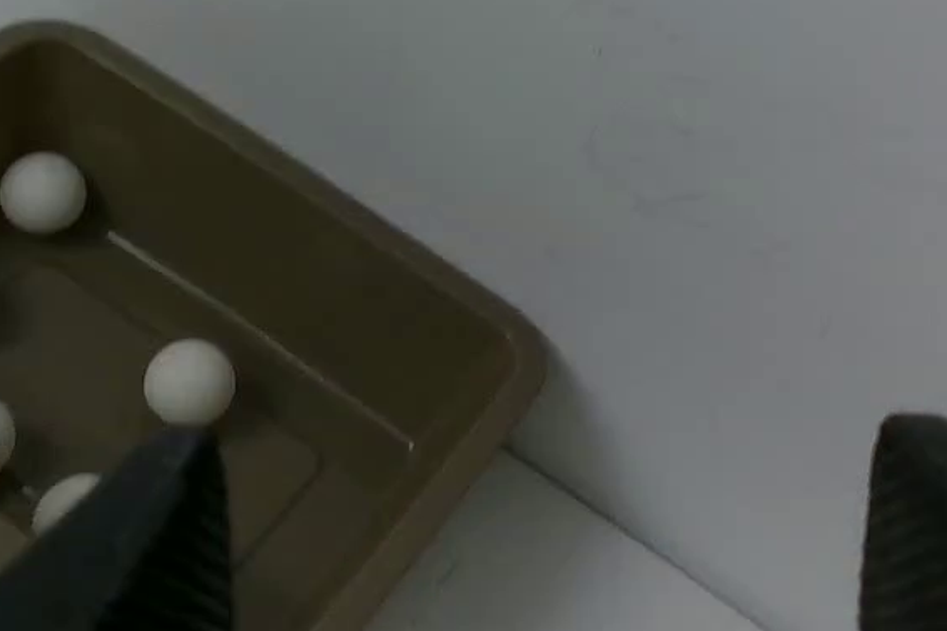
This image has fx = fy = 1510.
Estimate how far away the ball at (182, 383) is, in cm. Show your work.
Physical size ~ 3.9 cm
Opposite edges: (144, 383), (234, 383)
Apparent size = 234 - 144 = 90 px
Depth = focal length * physical size / apparent size = 1510 * 3.9 / 90 = 65.4 cm
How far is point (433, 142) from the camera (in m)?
0.654
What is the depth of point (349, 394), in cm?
72.9
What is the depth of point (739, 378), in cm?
63.4
